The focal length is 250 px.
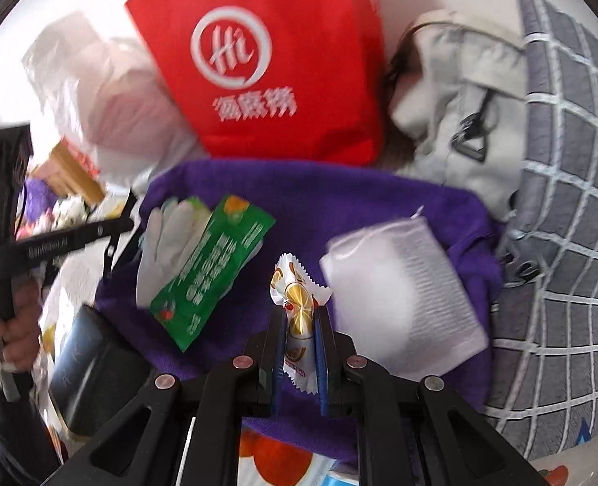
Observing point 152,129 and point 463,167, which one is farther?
point 152,129

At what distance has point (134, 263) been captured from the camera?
0.786ft

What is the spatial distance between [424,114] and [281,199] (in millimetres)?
161

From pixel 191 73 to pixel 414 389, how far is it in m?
0.305

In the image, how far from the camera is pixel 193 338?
0.168m

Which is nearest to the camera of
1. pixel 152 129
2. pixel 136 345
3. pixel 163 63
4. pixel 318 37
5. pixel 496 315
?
pixel 496 315

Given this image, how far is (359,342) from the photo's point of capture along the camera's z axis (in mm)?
136

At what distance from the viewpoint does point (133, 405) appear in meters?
0.051

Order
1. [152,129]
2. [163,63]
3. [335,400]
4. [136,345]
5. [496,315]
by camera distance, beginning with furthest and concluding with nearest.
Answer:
[152,129], [163,63], [136,345], [496,315], [335,400]

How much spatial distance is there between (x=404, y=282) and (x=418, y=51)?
19.2cm

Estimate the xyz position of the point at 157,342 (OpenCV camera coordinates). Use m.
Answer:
(-0.116, 0.081, 0.172)

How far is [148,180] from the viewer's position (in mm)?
310

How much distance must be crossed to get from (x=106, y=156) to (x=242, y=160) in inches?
7.77

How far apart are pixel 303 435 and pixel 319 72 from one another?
9.99 inches

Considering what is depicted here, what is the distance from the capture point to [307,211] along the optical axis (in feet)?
0.777

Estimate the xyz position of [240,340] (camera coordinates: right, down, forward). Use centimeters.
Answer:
(-4.6, 7.5, 18.3)

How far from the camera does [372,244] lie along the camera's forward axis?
159 millimetres

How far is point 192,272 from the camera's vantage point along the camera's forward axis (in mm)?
191

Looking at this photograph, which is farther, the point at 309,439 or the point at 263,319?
the point at 263,319

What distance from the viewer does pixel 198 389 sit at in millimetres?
68

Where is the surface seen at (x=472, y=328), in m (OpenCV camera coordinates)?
(0.099, 0.048, 0.113)

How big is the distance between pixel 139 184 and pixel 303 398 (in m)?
0.349

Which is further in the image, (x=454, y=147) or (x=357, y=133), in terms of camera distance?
(x=357, y=133)
